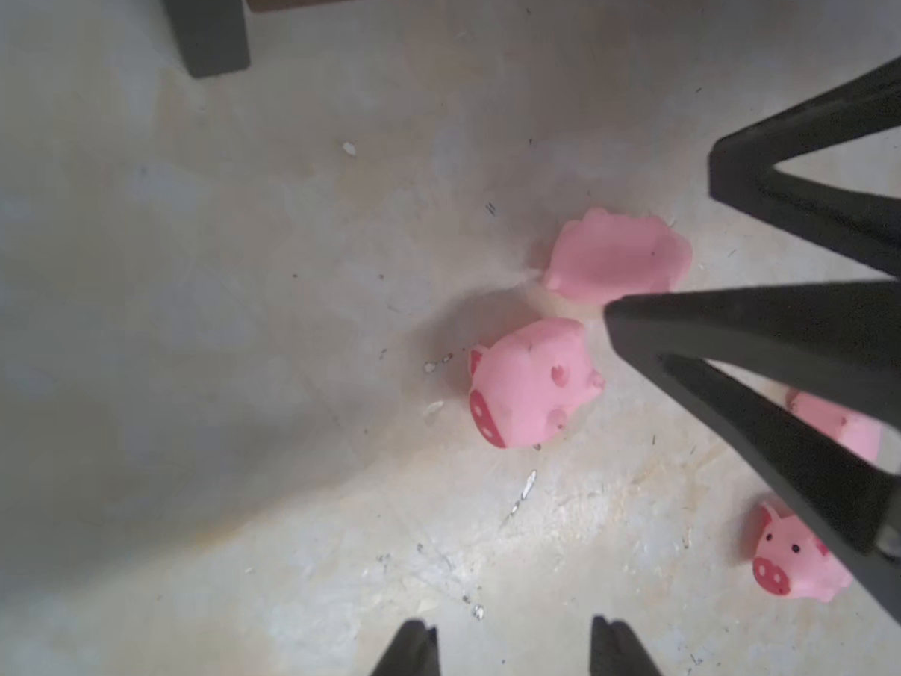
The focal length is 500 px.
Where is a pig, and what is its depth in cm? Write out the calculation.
Pixel: (535, 375)
Endpoints: (470, 408), (591, 362)
Span in the image = √((591 - 470)² + (408 - 362)²) = 129 px
True span ≈ 3.9 cm
Distance = focal length · true span / span in the image = 500 · 3.9 / 129 = 15.1 cm
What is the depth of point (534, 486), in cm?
17.2
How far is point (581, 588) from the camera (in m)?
0.182
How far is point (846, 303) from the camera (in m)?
0.069
